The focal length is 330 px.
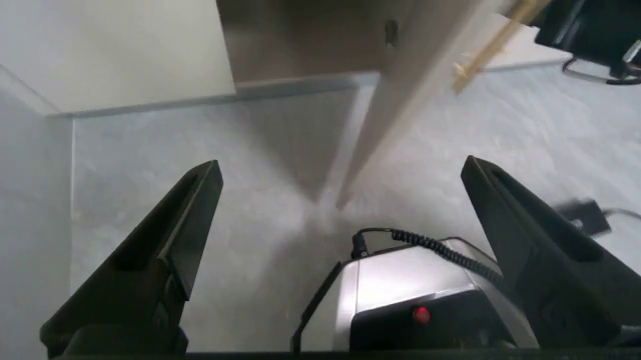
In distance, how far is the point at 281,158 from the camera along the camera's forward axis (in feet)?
2.96

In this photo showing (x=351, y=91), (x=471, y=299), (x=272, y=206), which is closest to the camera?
(x=471, y=299)

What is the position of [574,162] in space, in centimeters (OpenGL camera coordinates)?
(79.8, 7.1, -100.3)

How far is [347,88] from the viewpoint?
3.300ft

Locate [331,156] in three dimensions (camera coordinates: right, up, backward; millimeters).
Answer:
(34, 81, -922)

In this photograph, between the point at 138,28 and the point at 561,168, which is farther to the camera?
the point at 561,168

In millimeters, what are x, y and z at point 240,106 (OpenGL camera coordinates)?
(-226, 228, -943)

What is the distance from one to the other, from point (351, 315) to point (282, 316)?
266mm

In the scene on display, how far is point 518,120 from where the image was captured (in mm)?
1023

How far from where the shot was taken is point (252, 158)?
0.89m

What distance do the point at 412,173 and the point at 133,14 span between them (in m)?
0.74

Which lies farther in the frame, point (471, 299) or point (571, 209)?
point (571, 209)

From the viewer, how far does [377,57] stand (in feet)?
2.90

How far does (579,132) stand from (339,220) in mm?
849

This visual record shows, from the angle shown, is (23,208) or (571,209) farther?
(571,209)

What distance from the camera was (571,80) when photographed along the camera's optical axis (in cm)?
108.6

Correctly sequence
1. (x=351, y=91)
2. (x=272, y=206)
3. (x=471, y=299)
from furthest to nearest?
(x=351, y=91), (x=272, y=206), (x=471, y=299)

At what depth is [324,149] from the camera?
92.7 centimetres

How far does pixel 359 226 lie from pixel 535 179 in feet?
1.87

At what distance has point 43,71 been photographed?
2.093 ft

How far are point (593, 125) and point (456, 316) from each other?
915 millimetres

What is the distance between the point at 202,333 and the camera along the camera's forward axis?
2.412 feet

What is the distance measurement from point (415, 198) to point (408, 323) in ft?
1.35
